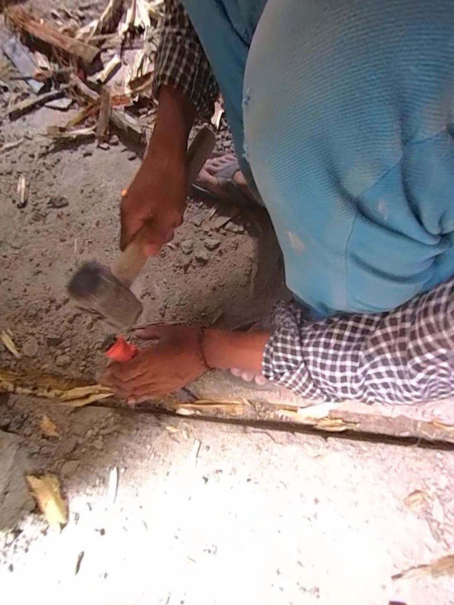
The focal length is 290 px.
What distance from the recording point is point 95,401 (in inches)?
16.96

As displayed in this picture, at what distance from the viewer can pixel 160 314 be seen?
1.634ft

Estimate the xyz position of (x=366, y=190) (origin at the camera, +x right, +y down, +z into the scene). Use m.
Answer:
(0.052, -0.042, 0.110)

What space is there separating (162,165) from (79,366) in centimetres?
33.2

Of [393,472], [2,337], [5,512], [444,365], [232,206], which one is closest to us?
[444,365]

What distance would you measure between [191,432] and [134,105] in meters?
0.722

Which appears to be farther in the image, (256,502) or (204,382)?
(204,382)

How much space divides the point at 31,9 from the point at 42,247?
0.902 m

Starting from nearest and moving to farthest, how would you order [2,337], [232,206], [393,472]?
1. [393,472]
2. [2,337]
3. [232,206]

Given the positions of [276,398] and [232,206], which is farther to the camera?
[232,206]

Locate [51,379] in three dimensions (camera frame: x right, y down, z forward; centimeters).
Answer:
(-27.9, 12.2, 44.9)

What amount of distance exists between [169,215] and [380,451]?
430mm

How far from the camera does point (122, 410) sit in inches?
16.59

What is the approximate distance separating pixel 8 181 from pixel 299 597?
854 mm

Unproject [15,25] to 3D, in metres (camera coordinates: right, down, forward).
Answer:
(-0.601, -0.786, 0.786)

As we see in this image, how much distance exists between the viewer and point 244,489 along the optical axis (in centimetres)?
38.7

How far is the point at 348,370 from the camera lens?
28.3 cm

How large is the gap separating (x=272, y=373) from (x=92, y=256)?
15.86 inches

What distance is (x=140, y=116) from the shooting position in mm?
674

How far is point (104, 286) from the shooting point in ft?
0.922

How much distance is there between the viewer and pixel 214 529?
14.57 inches

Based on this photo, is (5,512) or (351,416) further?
(351,416)

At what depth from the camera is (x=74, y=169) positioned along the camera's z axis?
61.4 centimetres
